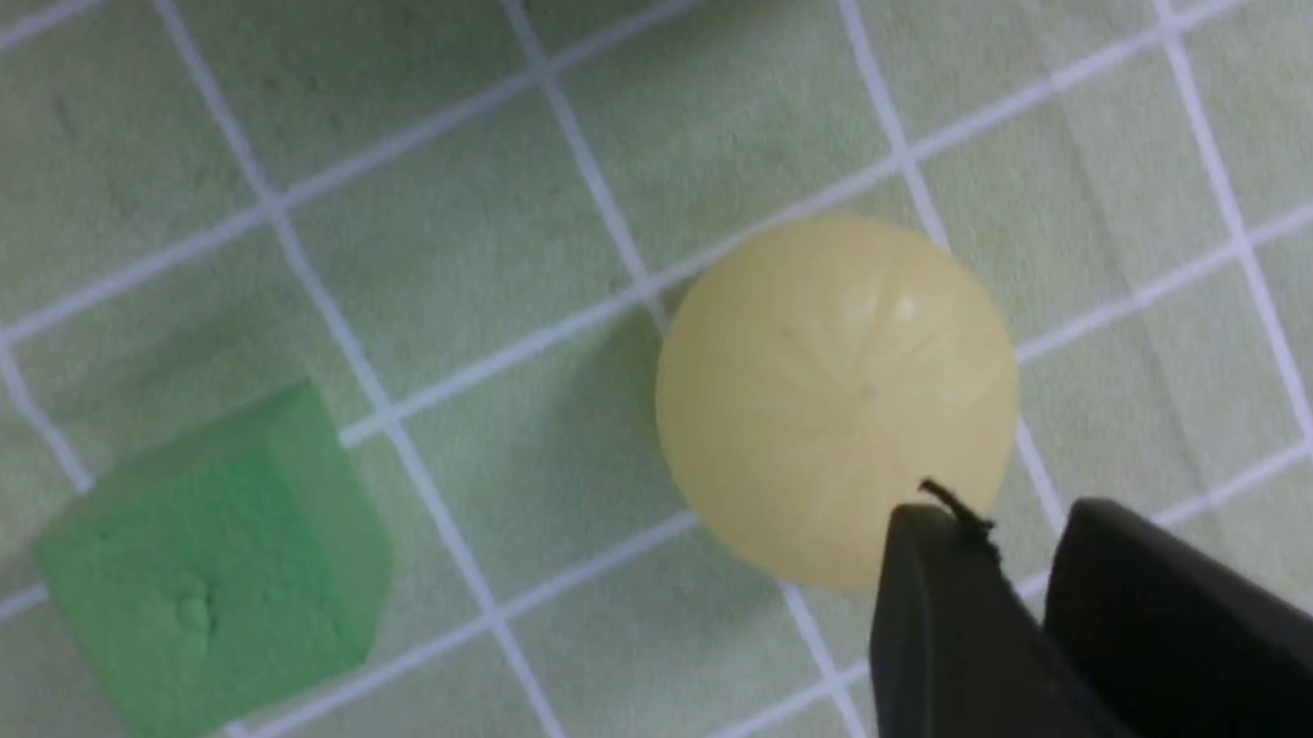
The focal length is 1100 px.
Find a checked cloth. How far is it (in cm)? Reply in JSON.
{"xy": [342, 17], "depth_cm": 17.3}
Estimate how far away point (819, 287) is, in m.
0.158
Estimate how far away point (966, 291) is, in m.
0.162
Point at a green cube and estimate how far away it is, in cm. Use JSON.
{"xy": [207, 580], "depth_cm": 15.1}
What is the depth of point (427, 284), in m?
0.180
